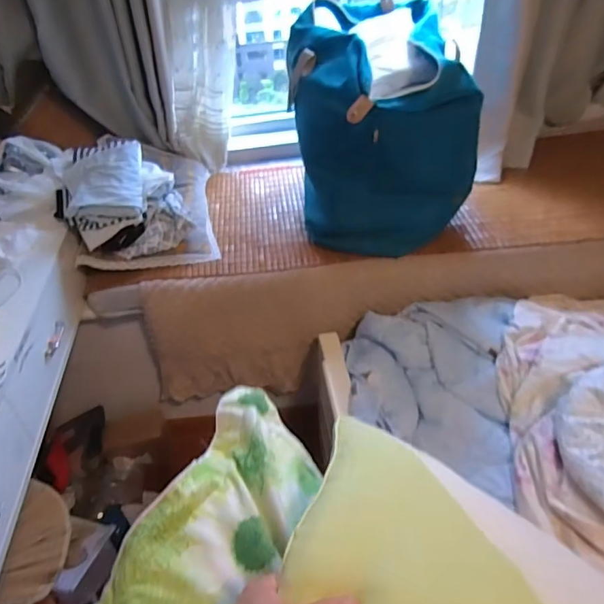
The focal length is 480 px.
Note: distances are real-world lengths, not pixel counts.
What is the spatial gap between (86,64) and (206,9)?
0.371 m

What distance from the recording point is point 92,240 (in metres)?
1.087

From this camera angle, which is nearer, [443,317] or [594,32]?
[443,317]

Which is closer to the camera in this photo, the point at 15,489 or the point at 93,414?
the point at 15,489

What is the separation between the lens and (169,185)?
3.849 ft

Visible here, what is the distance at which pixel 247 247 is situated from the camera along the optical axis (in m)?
1.236

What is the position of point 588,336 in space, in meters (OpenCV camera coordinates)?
(0.620, 0.073, 1.142)

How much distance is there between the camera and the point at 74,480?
132.2 cm

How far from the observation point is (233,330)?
125.7cm

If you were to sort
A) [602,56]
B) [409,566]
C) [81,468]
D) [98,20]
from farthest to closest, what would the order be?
1. [602,56]
2. [81,468]
3. [98,20]
4. [409,566]

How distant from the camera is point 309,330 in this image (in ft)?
4.188

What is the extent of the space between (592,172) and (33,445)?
1.555 m

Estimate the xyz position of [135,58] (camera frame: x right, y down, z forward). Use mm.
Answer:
(-468, -677, 1261)

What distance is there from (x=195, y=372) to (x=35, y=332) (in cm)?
50.4

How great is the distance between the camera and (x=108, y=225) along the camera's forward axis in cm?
107.5

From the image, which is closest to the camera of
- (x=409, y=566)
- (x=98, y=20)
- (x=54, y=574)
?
(x=409, y=566)

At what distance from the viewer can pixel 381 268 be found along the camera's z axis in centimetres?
118.3

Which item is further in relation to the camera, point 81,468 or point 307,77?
point 81,468

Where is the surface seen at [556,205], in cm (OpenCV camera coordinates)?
(64.4, -25.4, 132.0)

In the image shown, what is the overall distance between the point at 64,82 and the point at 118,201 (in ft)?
1.673

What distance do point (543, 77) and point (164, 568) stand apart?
1.499 metres

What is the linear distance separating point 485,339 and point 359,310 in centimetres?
29.3

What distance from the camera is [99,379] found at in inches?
53.20
